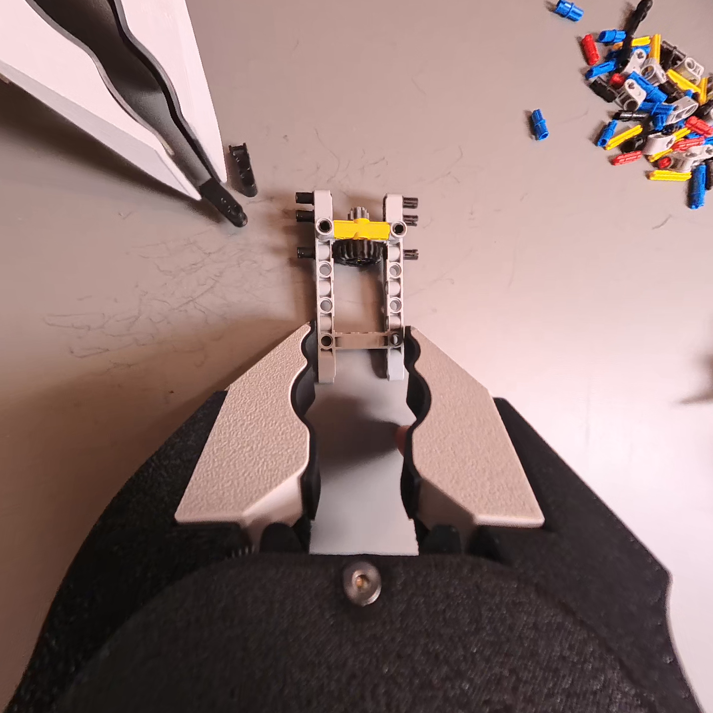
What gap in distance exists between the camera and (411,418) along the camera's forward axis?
15.9 cm

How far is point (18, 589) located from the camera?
0.447 feet

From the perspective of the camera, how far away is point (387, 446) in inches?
6.16

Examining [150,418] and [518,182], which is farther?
[518,182]

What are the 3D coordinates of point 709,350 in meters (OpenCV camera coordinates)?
(0.201, -0.003, 0.178)

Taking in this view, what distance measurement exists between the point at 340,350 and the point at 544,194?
0.141 meters

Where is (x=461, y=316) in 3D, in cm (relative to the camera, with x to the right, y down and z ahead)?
(5.5, -2.0, 16.5)

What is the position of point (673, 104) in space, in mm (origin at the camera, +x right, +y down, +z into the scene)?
(179, -142, 177)

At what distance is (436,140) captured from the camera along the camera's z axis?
0.557 feet

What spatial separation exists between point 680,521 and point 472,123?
0.796 ft

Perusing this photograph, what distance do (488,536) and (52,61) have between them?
0.568ft

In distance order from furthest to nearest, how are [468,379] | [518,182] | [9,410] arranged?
1. [518,182]
2. [9,410]
3. [468,379]

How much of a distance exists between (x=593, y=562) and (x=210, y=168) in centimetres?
17.4

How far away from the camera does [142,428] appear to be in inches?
5.74

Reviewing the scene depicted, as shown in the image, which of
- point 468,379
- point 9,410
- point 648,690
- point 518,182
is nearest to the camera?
point 648,690

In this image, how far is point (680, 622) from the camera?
0.542 feet

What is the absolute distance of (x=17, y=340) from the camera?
0.468 feet

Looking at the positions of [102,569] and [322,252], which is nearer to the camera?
[102,569]

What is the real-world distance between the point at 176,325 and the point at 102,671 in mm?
131

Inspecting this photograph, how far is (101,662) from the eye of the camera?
43 millimetres

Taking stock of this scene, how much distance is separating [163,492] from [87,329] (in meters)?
0.118

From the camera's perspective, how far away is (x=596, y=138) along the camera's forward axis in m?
0.180

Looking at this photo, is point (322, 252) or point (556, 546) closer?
point (556, 546)
